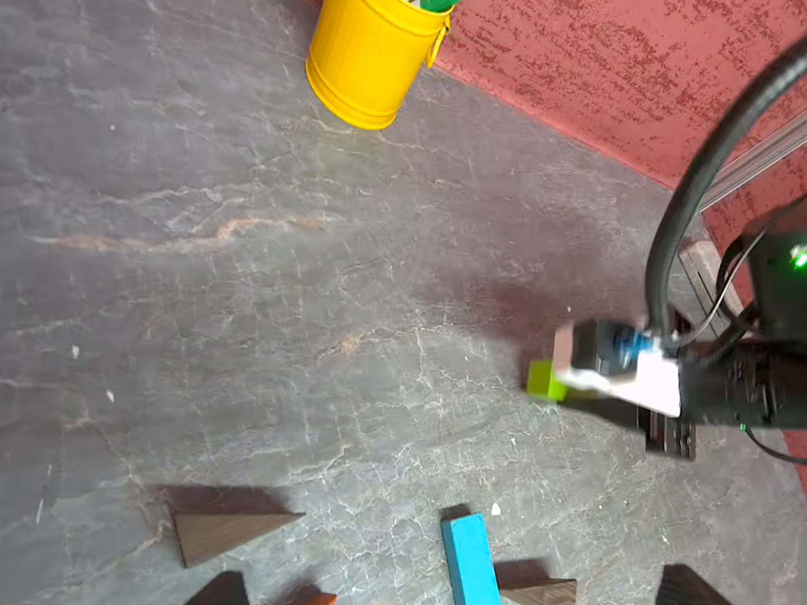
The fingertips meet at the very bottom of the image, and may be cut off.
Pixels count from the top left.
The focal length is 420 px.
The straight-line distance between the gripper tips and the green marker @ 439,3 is 403 mm.
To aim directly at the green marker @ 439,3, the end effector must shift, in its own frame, up.
